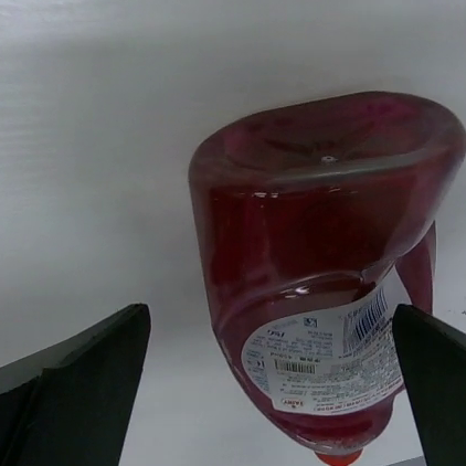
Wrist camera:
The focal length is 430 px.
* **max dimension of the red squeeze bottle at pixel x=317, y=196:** 13 cm
